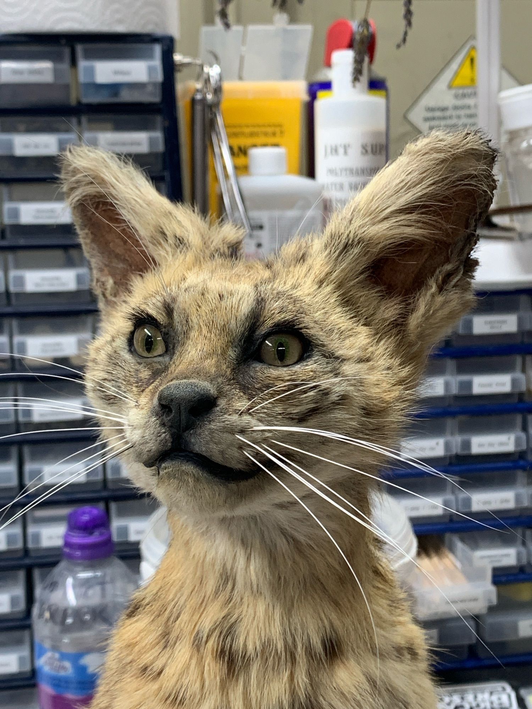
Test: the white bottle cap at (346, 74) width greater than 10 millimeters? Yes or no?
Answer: yes
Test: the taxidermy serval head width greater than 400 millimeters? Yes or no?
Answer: no
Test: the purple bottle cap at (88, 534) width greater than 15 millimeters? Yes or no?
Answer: yes
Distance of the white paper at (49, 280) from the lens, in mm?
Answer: 701 millimeters
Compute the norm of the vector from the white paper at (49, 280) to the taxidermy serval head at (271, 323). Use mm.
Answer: 268 millimeters
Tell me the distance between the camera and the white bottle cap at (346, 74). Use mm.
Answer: 717 millimeters
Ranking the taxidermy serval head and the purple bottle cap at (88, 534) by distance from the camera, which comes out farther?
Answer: the purple bottle cap
